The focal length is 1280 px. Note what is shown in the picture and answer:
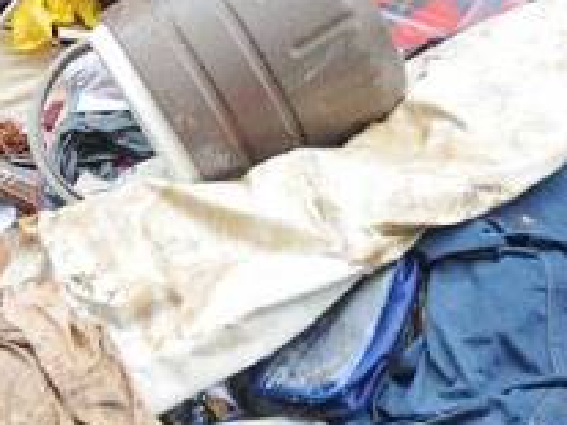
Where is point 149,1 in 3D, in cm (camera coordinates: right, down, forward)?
(-28, -43, 260)

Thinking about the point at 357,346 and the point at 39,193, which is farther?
the point at 39,193

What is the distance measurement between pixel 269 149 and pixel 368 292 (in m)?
0.40

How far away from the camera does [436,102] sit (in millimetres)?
2612

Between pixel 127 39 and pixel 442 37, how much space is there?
799mm

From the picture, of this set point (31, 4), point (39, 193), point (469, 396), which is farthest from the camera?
point (31, 4)

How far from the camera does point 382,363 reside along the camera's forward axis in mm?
2368

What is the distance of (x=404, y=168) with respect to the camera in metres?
2.49

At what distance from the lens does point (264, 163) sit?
259 centimetres

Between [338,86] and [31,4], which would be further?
[31,4]

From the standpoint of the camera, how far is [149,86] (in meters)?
2.54

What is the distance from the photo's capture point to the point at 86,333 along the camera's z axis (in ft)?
7.41

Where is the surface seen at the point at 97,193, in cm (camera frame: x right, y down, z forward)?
(-41, -4, 280)

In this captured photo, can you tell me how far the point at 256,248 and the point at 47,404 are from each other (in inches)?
20.4

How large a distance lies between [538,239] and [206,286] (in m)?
0.63

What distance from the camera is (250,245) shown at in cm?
240

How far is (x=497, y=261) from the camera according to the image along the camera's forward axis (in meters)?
2.42

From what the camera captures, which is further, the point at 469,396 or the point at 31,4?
the point at 31,4

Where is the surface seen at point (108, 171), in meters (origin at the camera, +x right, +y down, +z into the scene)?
(-0.41, -0.10, 2.99)

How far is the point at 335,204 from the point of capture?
240 cm

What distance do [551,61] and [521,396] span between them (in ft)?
2.53

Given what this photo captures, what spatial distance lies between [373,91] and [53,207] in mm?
805

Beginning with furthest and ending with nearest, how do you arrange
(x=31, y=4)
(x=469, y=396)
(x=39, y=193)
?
(x=31, y=4) > (x=39, y=193) > (x=469, y=396)
